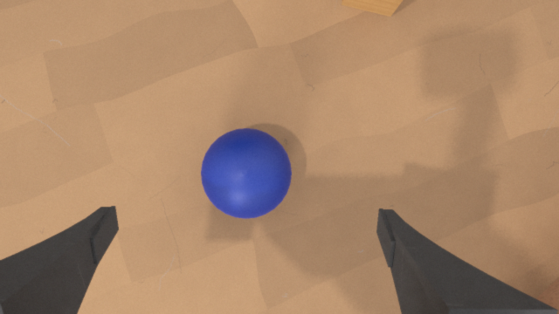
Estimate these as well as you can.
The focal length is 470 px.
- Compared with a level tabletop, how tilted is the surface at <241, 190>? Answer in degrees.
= 23
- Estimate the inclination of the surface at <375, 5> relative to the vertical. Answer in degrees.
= 0
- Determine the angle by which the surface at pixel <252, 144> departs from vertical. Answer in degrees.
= 52
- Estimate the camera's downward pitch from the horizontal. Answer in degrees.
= 87
